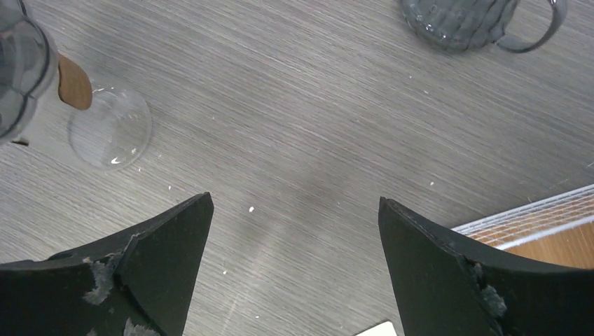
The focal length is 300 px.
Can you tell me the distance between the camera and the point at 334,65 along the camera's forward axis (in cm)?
30.3

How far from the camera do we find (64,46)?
0.30 metres

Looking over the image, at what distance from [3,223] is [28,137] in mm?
84

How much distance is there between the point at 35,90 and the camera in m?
0.15

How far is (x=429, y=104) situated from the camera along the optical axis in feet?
0.98

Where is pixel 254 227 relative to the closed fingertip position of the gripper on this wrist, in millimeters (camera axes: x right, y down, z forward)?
(-38, 38, 134)

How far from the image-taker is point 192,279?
12.7cm

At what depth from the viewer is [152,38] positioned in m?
0.31

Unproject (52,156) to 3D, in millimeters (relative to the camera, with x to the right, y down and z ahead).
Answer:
(-238, -12, 290)

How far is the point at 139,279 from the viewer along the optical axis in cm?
8.5

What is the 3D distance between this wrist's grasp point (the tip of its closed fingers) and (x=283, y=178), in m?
0.14

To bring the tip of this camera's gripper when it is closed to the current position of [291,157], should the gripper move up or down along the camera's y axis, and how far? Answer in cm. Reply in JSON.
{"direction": "up", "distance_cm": 2.8}

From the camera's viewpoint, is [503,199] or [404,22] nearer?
[503,199]

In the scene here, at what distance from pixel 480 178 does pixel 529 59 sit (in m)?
0.14

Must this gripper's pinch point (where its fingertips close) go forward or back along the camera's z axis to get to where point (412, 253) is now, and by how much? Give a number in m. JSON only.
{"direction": "back", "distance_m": 0.043}

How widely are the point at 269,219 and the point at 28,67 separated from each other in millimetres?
198

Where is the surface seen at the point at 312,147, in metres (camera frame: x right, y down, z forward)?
(0.013, -0.021, 0.293)

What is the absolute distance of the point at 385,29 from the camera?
309 mm

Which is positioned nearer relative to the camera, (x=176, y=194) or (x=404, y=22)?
(x=176, y=194)

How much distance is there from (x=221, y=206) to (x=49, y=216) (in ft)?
0.54

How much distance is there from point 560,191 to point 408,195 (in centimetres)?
14.7

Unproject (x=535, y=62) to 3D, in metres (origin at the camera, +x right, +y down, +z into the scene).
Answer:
(0.241, -0.108, 0.305)

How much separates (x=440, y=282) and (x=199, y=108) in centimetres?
26.8

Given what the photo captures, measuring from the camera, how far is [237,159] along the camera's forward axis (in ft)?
0.95
